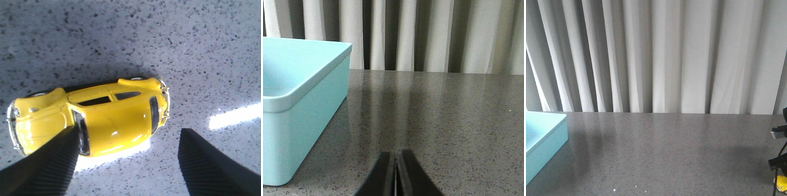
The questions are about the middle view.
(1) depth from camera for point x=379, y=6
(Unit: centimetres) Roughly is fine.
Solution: Looks like 73 cm.
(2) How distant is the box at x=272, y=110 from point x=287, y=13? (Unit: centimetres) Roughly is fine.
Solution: Just about 54 cm.
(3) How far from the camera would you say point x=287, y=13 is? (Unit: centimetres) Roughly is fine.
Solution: Estimated at 74 cm.
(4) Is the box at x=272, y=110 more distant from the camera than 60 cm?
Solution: No.
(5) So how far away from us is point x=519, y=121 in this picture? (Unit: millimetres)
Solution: Around 480 mm.
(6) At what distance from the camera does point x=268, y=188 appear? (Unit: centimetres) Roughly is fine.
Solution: Roughly 31 cm from the viewpoint.
